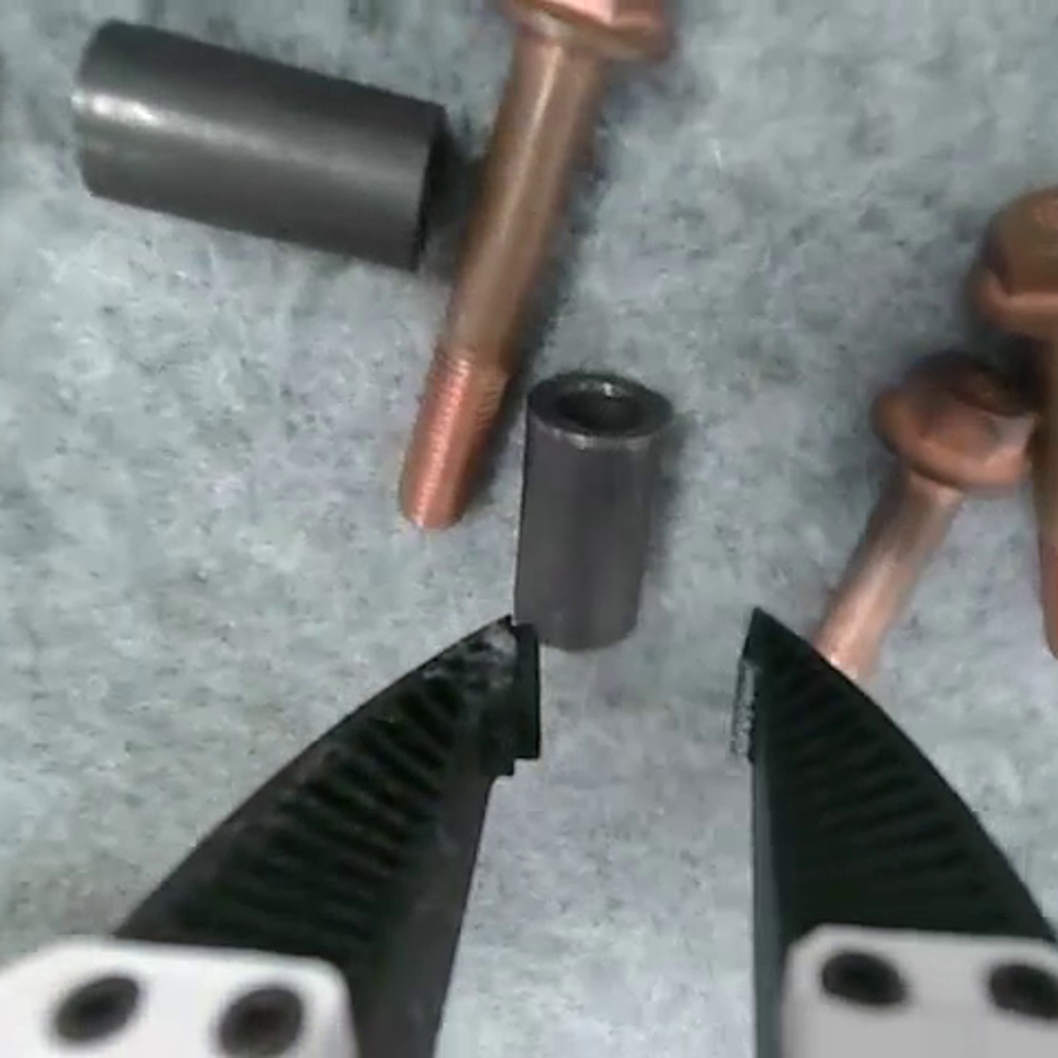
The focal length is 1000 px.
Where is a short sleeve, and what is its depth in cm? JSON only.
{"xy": [594, 514], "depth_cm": 13.0}
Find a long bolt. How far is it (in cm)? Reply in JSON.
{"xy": [514, 245], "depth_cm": 11.0}
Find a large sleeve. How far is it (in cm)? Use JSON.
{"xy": [256, 144], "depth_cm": 10.1}
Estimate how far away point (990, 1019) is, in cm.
7.3
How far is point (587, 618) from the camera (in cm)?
13.9
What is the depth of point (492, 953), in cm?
21.0
